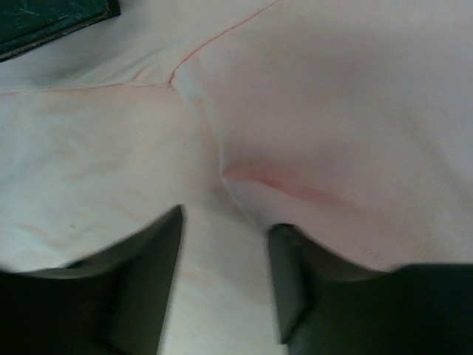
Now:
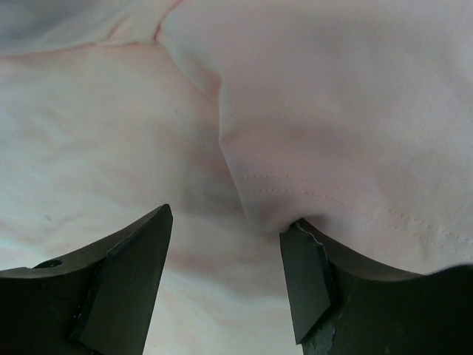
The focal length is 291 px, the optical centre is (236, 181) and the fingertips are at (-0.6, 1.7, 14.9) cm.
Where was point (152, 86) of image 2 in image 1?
[165, 121]
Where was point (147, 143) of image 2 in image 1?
[158, 168]
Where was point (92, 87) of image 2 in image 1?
[118, 118]
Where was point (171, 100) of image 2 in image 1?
[180, 134]
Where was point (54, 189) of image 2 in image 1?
[79, 202]
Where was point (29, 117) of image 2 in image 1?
[64, 140]
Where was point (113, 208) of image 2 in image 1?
[127, 221]
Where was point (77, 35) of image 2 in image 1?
[109, 77]
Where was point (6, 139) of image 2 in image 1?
[44, 156]
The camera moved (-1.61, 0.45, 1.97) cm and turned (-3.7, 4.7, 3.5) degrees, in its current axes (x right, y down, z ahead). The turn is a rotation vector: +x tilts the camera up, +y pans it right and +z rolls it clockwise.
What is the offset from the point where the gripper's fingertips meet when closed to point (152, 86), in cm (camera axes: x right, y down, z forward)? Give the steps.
Same point in image 1: (165, 121)
Lens distortion: small
Corrected for the turn = (165, 121) rotated by (3.7, -4.7, -3.5) degrees = (134, 105)
Disparity in y = 105 - 86 = 19 px
Pixels from centre = 105 - 181 = -76 px
Depth = (focal length × move down - pixels from centre × move ahead) / disparity = (291 × 0.45 - (-76) × 1.97) / 19 = (130.95 - (-149.72)) / 19 = 280.67 / 19 = 14.8 cm
Right of the camera = (x - centre x) × depth / focal length = (152 - 236) × 14.8 / 291 = -4.3 cm
Down from the camera = (y - centre y) × depth / focal length = (86 - 181) × 14.8 / 291 = -4.8 cm
Offset = (right, down, depth) - fingertips = (-4.3, -4.8, 14.8) - (-0.6, 1.7, 14.9) = (-3.7, -6.5, -0.1) cm
Between the fingers? no
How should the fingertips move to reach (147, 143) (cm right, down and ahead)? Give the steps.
Same point in image 1: (158, 168)
Lens distortion: small
Corrected for the turn = (158, 168) rotated by (3.7, -4.7, -3.5) degrees = (130, 154)
Disparity in x = 130 - 147 = -17 px
Pixels from centre = 130 - 236 = -106 px
Depth = (focal length × move right - pixels from centre × move ahead) / disparity = (291 × (-1.61) - (-106) × 1.97) / (-17) = (-468.51 - (-208.82)) / (-17) = -259.69 / (-17) = 15.3 cm
Right of the camera = (x - centre x) × depth / focal length = (147 - 236) × 15.3 / 291 = -4.7 cm
Down from the camera = (y - centre y) × depth / focal length = (143 - 181) × 15.3 / 291 = -2.0 cm
Offset = (right, down, depth) - fingertips = (-4.7, -2.0, 15.3) - (-0.6, 1.7, 14.9) = (-4.1, -3.7, 0.4) cm
Between the fingers? no
